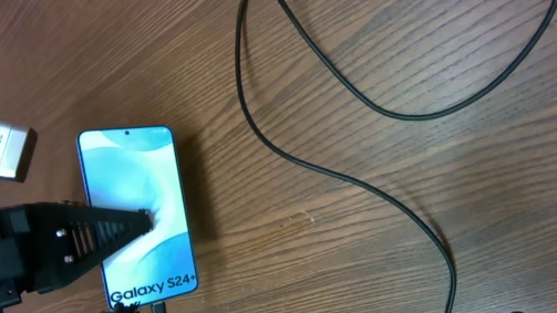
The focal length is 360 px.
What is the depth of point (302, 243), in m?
0.349
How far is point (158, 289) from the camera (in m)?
0.320
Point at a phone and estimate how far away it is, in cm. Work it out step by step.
Pixel: (126, 155)
Opposite edges: (123, 128), (154, 300)
Size in the image = √((154 - 123)² + (300 - 128)²) = 175 px
Actual size ≈ 15.3 cm
Depth = focal length · actual size / size in the image = 360 · 15.3 / 175 = 31.5 cm
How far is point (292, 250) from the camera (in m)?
0.354
